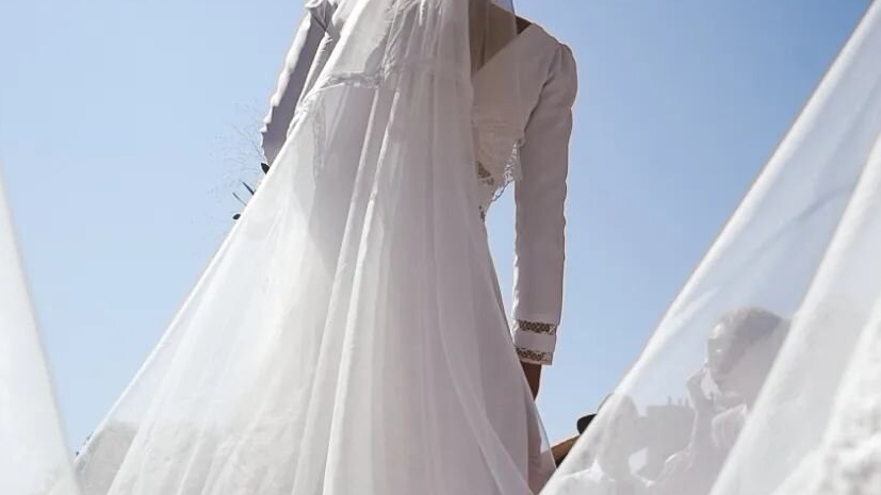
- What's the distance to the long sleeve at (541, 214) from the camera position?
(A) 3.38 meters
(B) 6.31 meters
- A
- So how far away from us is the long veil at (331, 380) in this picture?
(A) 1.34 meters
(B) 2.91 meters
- B
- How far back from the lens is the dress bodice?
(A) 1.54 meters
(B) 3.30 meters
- B
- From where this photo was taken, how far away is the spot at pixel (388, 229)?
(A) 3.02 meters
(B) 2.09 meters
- A
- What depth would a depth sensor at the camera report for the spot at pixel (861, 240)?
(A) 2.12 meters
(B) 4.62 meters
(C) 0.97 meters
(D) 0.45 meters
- A
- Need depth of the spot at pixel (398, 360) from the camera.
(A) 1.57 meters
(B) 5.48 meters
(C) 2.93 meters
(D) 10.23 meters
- C
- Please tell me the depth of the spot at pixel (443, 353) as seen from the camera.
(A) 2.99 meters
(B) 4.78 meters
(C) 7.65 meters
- A
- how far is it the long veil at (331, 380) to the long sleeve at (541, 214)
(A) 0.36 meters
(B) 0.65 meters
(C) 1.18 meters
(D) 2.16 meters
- B
